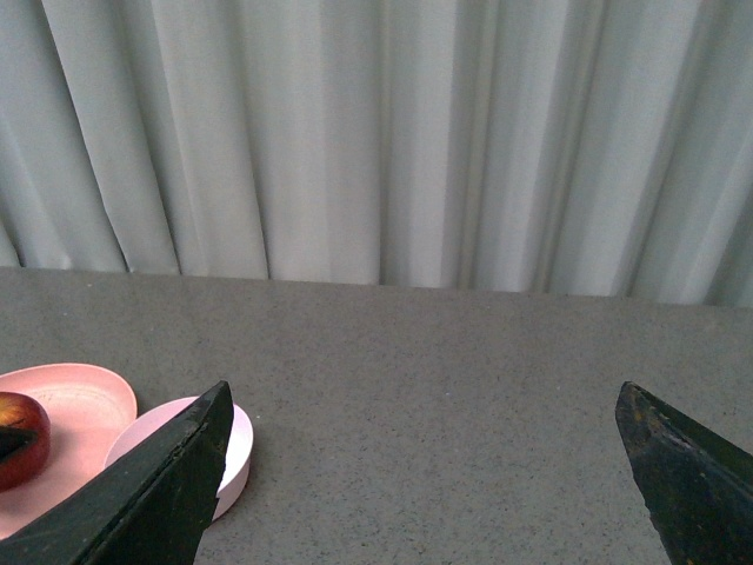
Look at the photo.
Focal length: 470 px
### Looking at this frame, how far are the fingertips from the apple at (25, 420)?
44.3 cm.

